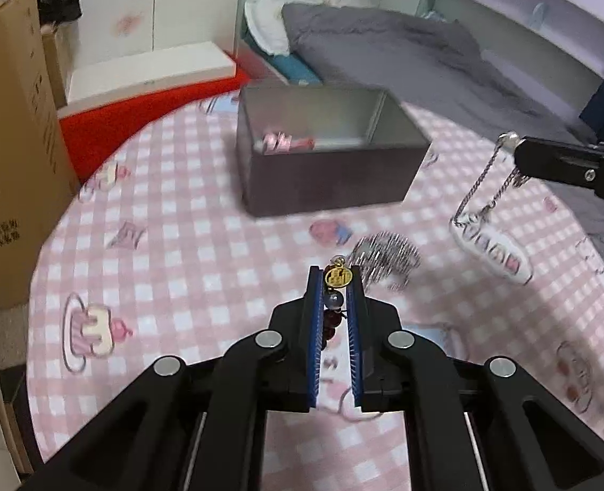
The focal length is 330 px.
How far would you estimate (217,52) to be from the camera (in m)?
1.11

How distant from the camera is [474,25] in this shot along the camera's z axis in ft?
4.41

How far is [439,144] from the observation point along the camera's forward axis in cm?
36.1

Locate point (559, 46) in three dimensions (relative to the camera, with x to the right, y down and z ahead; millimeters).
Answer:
(1164, -861, 936)

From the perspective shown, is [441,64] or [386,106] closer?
[386,106]

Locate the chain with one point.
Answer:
[476,188]

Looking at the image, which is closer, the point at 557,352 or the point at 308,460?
the point at 308,460

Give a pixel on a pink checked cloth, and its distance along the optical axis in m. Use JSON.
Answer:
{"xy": [184, 260], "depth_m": 0.220}

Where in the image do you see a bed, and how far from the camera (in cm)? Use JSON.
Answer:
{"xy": [418, 47], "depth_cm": 112.7}

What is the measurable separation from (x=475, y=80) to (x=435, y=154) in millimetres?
1017

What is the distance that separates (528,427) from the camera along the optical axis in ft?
0.15

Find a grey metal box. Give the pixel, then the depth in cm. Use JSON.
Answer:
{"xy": [328, 150], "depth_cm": 21.3}

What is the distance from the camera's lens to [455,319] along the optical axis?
0.724ft

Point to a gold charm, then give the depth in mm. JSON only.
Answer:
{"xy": [337, 277], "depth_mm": 117}

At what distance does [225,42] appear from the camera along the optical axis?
123.6 cm

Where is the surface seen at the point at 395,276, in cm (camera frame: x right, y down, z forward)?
(6.8, 2.4, 23.8)

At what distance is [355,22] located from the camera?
1.09 m

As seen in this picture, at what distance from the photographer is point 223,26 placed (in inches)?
45.79

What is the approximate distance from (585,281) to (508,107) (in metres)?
0.97

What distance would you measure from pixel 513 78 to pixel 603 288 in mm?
1577

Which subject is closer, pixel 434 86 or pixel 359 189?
pixel 359 189

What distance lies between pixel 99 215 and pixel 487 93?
1.25 meters
